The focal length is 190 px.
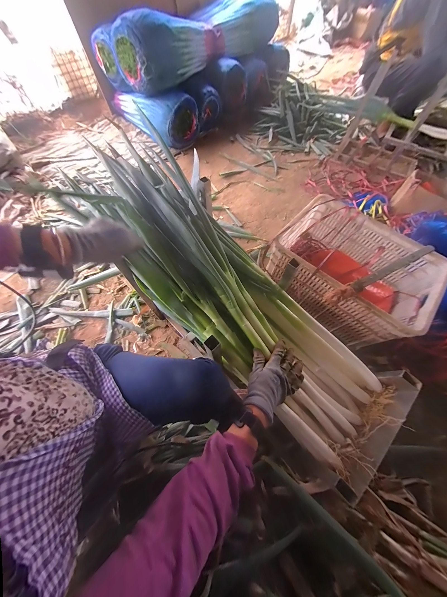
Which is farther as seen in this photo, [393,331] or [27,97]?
[27,97]

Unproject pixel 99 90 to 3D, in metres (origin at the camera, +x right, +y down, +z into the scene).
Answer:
(-0.877, -1.474, 1.360)

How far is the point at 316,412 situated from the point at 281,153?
164.0cm

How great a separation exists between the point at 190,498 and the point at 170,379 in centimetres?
17.8

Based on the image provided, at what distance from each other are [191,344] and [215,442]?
1.101ft

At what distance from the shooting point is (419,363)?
2.581 feet

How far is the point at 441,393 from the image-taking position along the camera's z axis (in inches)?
29.66

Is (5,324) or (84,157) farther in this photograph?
(84,157)

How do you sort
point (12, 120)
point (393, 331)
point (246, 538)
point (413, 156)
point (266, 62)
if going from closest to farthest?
point (246, 538) < point (393, 331) < point (12, 120) < point (413, 156) < point (266, 62)

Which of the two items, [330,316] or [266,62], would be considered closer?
[330,316]

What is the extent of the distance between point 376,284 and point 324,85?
7.485ft

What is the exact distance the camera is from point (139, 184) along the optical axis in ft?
1.496

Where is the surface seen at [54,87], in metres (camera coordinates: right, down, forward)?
(-1.039, -1.298, 1.182)

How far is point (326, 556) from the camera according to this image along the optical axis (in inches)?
19.25

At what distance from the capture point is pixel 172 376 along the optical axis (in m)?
0.385

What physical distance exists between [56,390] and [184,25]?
5.978ft

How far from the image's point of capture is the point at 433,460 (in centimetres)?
61.1

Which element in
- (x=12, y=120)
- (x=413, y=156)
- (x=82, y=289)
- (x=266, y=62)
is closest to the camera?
(x=82, y=289)

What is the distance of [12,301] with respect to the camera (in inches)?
33.00

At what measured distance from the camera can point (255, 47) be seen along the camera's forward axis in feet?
4.603

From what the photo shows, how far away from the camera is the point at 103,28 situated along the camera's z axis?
1.039m

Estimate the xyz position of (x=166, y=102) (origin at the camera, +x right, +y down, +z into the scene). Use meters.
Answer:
(-0.348, -1.185, 1.165)

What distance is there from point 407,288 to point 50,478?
109.1 cm
